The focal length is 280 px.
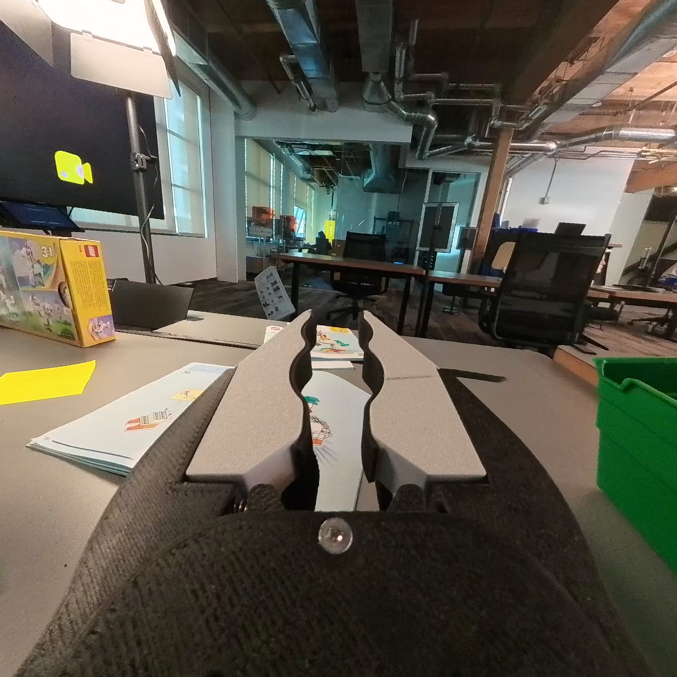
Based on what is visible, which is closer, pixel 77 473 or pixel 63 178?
pixel 77 473

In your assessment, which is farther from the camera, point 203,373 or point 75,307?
point 75,307

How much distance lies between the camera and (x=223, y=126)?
4592 mm

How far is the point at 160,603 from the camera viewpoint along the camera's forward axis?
0.043 m

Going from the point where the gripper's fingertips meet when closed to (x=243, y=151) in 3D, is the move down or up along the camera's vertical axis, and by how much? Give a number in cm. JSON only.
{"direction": "up", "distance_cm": 324.1}

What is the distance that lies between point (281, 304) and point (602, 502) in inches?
93.03

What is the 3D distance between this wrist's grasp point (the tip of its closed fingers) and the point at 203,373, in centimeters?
25.5

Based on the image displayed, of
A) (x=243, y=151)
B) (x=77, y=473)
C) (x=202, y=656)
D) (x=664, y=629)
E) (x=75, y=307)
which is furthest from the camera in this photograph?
(x=243, y=151)

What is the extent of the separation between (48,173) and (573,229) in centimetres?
484.8

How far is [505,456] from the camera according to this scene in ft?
0.221

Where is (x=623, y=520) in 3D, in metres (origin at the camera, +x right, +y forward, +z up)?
(0.194, 0.193, -0.124)

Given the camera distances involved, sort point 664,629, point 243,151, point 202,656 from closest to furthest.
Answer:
point 202,656, point 664,629, point 243,151

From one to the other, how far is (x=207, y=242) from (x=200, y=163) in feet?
4.030

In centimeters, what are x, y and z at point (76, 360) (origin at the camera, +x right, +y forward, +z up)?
(-32.6, 35.4, -2.7)

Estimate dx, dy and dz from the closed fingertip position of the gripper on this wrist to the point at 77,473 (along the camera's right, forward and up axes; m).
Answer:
(-0.178, 0.040, -0.105)

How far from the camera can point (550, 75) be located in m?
3.454

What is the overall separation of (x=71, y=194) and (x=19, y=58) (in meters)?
0.533

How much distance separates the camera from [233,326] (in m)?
0.544

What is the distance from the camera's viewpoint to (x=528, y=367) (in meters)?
0.460

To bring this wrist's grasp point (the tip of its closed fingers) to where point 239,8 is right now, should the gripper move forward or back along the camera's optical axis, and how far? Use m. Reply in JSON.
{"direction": "forward", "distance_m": 2.909}

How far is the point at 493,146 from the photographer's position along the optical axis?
14.411ft

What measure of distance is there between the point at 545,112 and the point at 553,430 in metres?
5.102

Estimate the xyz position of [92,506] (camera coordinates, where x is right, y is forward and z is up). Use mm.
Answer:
(-149, 172, -102)

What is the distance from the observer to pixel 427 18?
2.989 m

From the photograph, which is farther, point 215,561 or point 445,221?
point 445,221

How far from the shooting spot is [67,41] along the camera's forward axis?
55.5cm

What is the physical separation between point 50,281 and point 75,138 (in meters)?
1.796
